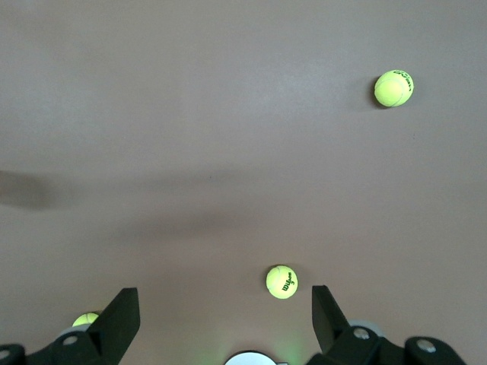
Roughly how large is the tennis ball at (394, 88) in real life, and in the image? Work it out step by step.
Actual size ≈ 6.5 cm
Opposite edges: (394, 70), (394, 106)
Apparent size = 106 - 70 = 36 px
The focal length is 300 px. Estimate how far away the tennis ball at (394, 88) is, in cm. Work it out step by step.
Depth = focal length · actual size / apparent size = 300 · 6.5 / 36 = 54.2 cm
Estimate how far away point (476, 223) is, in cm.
64.1
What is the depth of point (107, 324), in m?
0.116
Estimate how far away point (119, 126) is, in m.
0.617
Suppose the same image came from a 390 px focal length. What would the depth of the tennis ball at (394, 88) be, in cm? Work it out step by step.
Depth = focal length · actual size / apparent size = 390 · 6.5 / 36 = 70.4 cm
